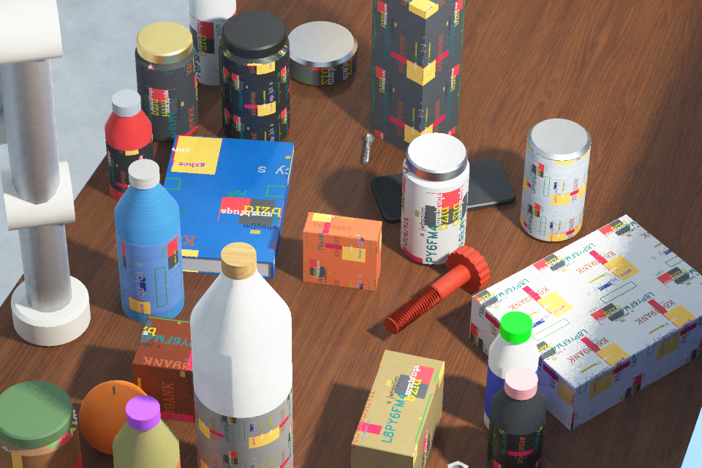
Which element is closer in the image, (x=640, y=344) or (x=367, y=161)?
(x=640, y=344)

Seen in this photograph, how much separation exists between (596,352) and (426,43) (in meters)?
0.40

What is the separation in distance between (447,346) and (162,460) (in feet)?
1.27

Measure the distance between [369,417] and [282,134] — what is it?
1.609 ft

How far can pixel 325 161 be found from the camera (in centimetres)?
241.6

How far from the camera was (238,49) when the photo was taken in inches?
92.05

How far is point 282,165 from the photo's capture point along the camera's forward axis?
2.38 m

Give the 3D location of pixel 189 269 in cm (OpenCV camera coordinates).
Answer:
(-16.8, 3.7, 228.6)

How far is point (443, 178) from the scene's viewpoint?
2213 millimetres

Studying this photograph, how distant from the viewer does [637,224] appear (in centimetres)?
225.6

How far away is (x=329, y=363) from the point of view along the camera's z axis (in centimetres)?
219.1

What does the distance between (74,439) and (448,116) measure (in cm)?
64.3

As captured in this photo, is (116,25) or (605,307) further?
(116,25)

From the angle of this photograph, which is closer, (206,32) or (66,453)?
(66,453)

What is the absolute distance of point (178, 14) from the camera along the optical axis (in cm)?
394.2

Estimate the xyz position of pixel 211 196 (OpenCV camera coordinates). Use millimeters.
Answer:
(-148, -40, 2338)

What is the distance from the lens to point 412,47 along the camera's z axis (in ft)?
7.63
